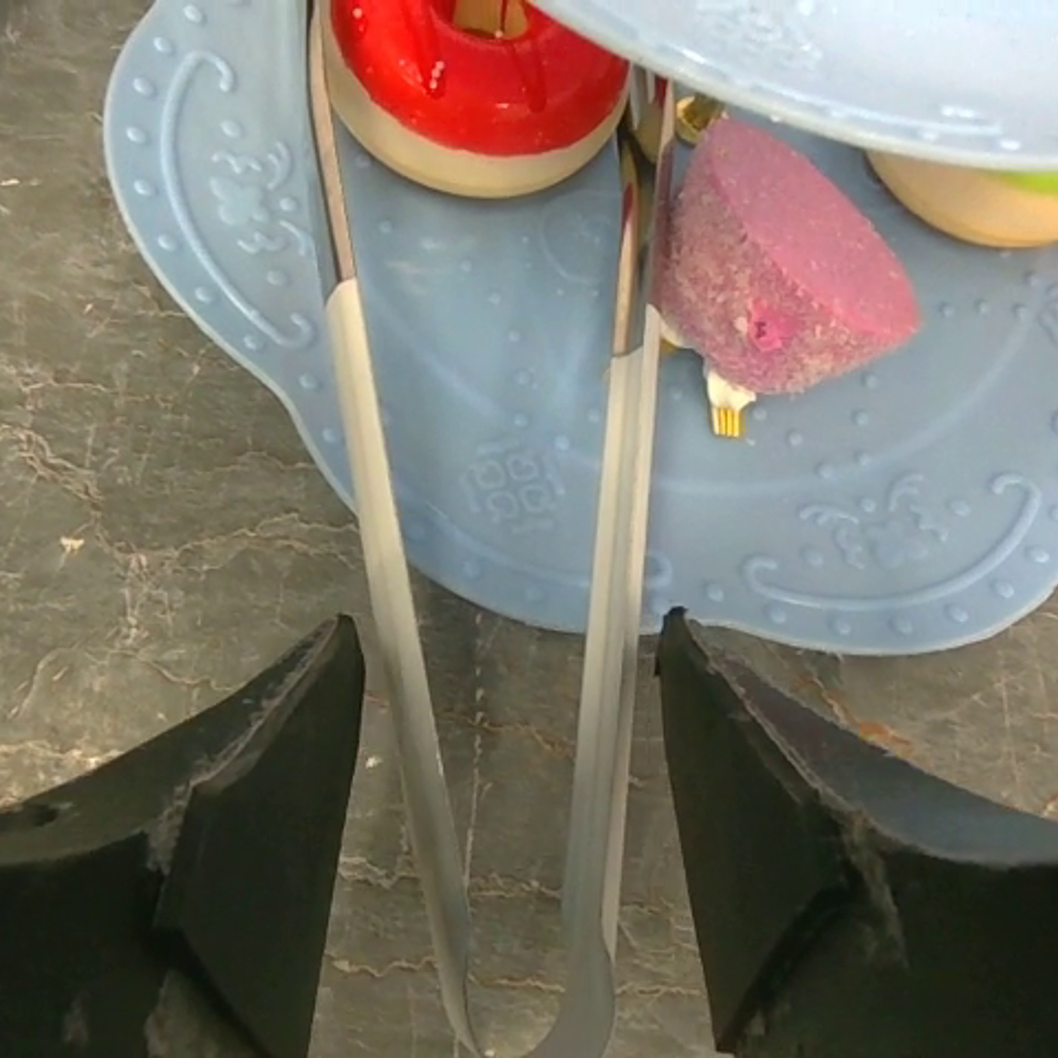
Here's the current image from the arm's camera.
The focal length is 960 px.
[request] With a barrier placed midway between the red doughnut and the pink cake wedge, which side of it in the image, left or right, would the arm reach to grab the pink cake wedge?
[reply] right
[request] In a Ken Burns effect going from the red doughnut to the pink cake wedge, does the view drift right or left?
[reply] right
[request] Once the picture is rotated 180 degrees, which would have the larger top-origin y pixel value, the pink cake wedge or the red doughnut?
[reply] the red doughnut
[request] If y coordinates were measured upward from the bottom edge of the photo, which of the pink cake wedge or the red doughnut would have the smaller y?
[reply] the pink cake wedge
